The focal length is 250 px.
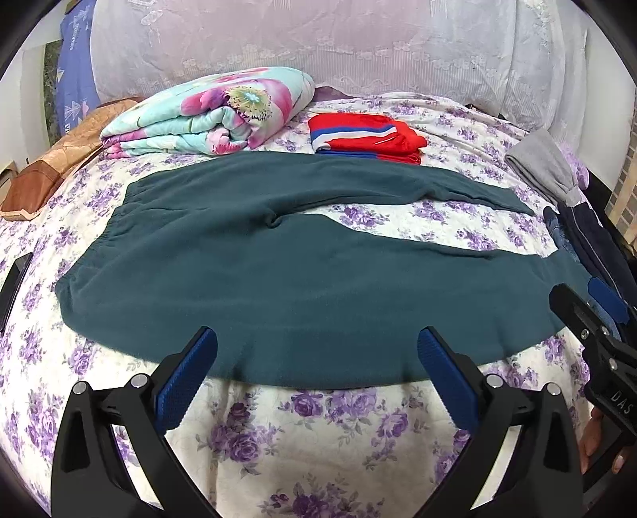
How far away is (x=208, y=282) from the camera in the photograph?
0.617 ft

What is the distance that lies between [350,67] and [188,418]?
0.831 metres

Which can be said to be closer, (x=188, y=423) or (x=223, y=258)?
(x=188, y=423)

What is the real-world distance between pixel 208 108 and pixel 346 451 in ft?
1.568

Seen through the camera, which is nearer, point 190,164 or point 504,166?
point 190,164

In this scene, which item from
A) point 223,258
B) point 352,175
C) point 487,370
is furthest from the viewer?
point 352,175

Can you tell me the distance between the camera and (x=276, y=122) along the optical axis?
1.308ft

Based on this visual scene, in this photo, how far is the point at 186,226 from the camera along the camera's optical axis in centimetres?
20.5

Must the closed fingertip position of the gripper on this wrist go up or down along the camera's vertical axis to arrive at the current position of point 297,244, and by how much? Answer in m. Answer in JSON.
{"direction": "up", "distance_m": 0.052}

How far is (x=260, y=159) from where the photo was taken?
33.3cm

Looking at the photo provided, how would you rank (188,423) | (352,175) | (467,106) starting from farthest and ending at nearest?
(467,106), (352,175), (188,423)

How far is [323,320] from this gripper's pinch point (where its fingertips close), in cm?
5.1

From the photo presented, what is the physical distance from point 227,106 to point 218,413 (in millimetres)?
408

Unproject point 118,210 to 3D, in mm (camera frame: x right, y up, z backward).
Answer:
(-256, 66, -234)

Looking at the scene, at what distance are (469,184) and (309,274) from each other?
37.6 cm

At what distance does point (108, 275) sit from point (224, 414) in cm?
15.5

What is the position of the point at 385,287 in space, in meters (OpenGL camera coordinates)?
(0.061, -0.023, -0.208)

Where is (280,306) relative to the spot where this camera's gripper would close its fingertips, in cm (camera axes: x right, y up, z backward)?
(-2.8, 0.0, -5.6)

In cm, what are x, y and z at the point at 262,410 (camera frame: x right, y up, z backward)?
(-3.5, -9.7, -13.6)

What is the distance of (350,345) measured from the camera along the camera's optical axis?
6.56 inches

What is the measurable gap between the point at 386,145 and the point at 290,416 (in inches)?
18.63

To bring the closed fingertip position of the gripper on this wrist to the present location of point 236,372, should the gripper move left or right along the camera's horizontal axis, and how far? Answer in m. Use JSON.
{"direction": "left", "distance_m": 0.053}

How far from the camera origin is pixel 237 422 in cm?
12.7

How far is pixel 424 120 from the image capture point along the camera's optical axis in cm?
51.8

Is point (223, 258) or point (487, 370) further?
point (223, 258)

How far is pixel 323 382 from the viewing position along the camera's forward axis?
0.487 ft

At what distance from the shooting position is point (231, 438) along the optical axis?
119 millimetres
